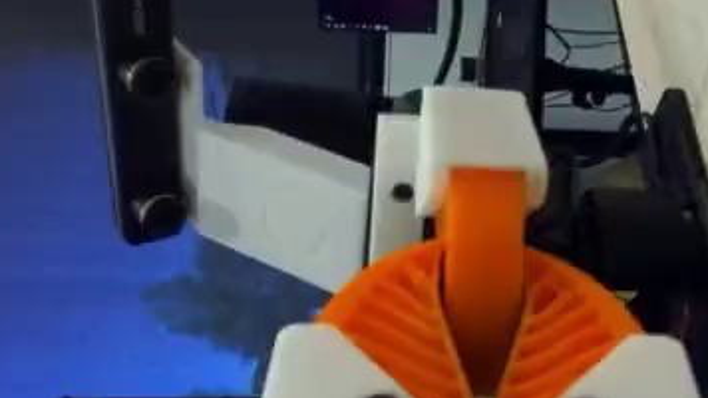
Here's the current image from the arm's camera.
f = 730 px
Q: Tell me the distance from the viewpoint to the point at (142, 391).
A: around 253.4 centimetres
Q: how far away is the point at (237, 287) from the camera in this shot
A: around 272.1 centimetres
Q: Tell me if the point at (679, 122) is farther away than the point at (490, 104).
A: yes
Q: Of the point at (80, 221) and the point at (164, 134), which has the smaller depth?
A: the point at (164, 134)
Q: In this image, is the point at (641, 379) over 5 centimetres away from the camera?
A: yes
